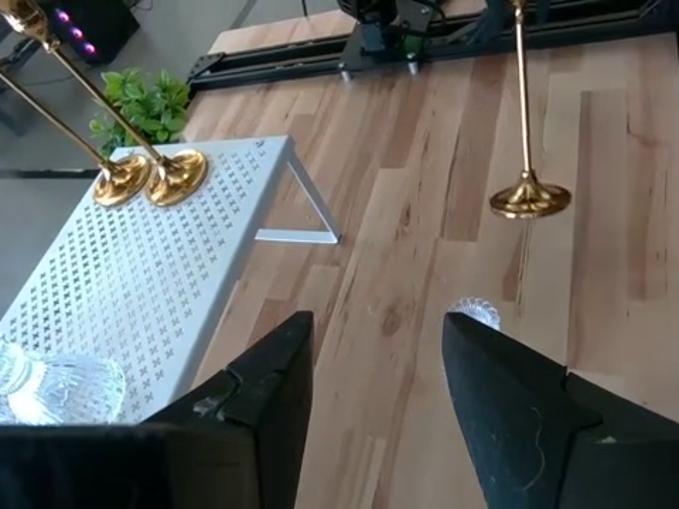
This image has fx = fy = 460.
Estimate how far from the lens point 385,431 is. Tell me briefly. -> Around 39.7 cm.
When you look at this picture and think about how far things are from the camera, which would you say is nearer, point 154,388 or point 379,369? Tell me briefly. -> Point 154,388 is closest.
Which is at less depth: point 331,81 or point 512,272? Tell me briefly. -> It looks like point 512,272 is nearer.
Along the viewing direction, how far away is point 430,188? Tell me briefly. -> Maybe 53.1 cm.
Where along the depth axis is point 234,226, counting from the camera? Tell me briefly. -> Maybe 37.6 cm.
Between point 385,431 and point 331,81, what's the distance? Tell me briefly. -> My estimate is 53.5 cm.
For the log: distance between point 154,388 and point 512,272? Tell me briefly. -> Roughly 32.9 cm in a straight line.
